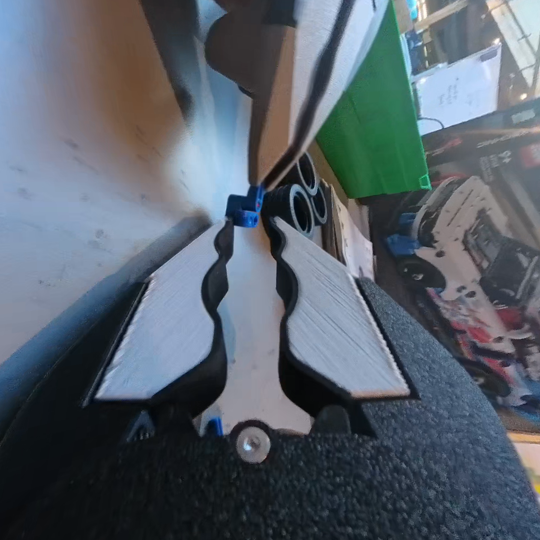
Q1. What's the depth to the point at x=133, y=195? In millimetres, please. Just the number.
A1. 115

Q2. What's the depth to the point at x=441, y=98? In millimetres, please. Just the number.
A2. 2795

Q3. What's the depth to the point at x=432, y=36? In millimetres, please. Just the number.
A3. 4791

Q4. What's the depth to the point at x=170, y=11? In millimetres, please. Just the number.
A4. 150

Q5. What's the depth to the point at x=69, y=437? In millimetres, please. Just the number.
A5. 56

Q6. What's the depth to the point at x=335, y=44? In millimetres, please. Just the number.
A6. 131

